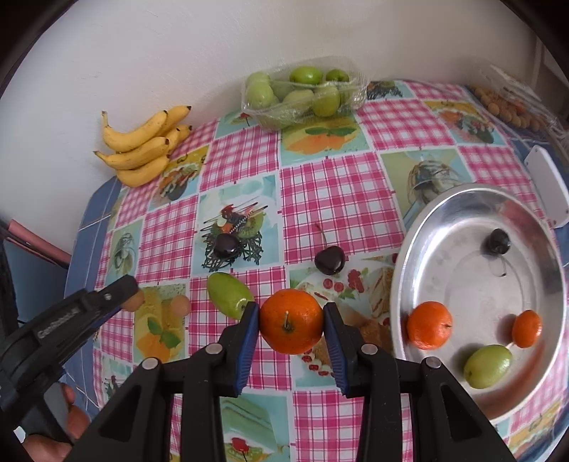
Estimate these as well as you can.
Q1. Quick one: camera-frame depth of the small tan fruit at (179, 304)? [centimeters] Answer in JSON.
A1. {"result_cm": 22.0}

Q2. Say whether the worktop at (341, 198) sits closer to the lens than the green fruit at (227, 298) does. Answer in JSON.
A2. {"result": false}

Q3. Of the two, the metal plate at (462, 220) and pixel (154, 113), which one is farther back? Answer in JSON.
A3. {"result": "pixel (154, 113)"}

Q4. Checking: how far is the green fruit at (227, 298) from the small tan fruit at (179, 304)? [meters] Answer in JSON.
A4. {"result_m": 0.077}

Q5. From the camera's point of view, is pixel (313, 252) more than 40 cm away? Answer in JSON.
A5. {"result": false}

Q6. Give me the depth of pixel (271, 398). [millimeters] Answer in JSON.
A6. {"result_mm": 175}

